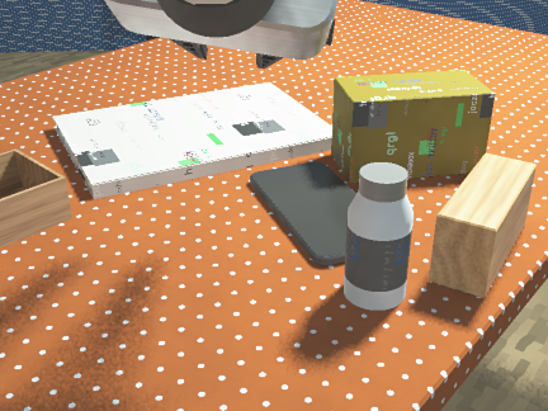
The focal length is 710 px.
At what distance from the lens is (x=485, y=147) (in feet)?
2.075

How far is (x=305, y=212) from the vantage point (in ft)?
1.855

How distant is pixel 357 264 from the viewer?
0.457m

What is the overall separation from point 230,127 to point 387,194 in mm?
299

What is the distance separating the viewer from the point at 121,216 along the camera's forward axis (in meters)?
0.578

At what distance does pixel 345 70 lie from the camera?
89.8 centimetres

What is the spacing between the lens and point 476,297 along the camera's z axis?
47.9 centimetres

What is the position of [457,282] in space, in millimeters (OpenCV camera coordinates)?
(126, 53, 482)

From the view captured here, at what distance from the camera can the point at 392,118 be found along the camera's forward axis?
23.69 inches

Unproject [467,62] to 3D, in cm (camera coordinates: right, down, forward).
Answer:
(25.4, -18.7, 92.6)

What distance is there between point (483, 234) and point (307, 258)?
13.1cm

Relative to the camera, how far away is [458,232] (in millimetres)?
465

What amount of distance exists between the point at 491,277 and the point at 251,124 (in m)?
0.311

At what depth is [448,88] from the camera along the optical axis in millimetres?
618

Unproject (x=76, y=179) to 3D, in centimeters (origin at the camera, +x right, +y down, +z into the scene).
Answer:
(-17.3, -2.3, 63.5)
